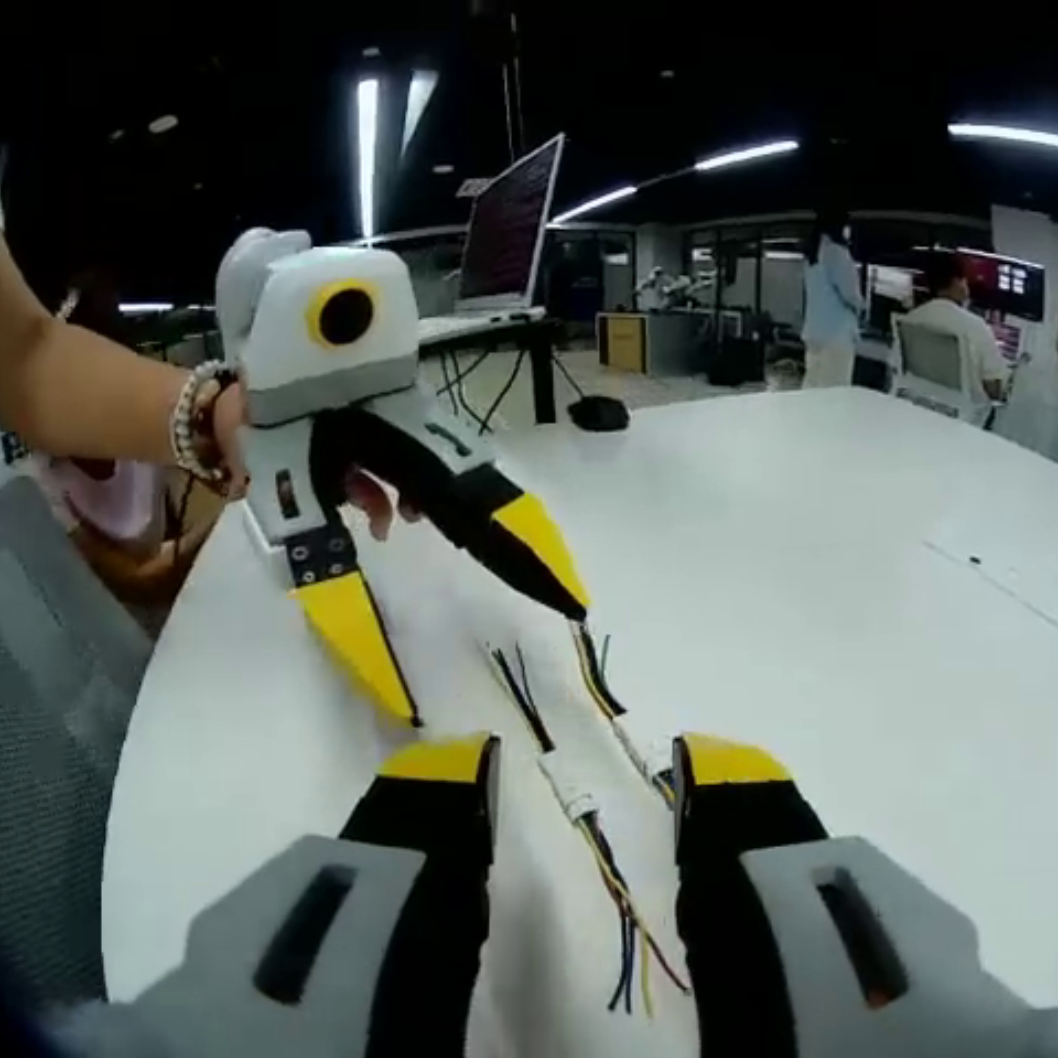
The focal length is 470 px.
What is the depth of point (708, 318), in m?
4.596
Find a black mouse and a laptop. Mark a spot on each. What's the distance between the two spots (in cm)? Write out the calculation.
Black mouse: at (591, 413), depth: about 56.8 cm
Laptop: at (508, 221), depth: about 55.2 cm
Offset across the image: about 31.9 cm
Depth offset = 56.8 - 55.2 = 1.6 cm
Distance = sqrt(offset across the image^2 + depth offset^2) = sqrt(31.9^2 + 1.6^2) = 31.9 cm
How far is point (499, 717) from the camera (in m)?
0.198
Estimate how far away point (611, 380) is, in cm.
471.4
